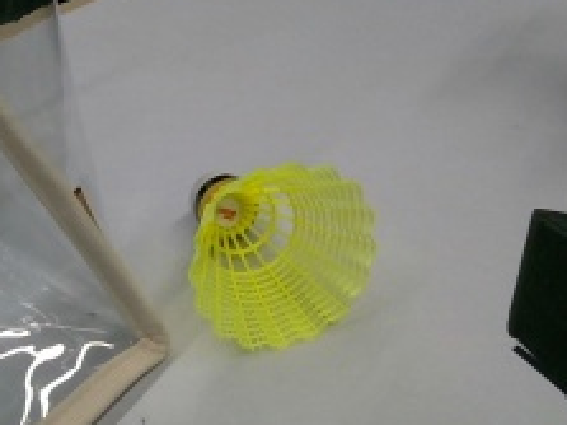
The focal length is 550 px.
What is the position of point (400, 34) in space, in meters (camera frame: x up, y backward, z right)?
(0.136, -0.442, 0.087)

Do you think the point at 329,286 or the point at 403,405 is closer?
the point at 403,405

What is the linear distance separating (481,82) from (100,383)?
306mm

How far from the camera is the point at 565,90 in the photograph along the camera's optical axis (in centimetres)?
36.2

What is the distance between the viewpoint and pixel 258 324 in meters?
0.19

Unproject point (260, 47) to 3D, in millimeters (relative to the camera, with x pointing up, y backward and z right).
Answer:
(124, -418, -18)

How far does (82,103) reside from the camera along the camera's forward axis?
33.5 centimetres

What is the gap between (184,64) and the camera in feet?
1.27

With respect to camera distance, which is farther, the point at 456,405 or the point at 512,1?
the point at 512,1

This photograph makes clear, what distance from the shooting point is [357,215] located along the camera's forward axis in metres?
0.19

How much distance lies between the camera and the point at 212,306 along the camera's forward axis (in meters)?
0.18

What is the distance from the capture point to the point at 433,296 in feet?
0.69

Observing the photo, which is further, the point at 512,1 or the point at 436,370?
the point at 512,1

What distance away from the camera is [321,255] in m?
0.20

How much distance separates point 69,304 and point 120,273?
0.04 m

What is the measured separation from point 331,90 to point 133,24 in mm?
207

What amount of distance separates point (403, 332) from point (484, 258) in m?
0.06
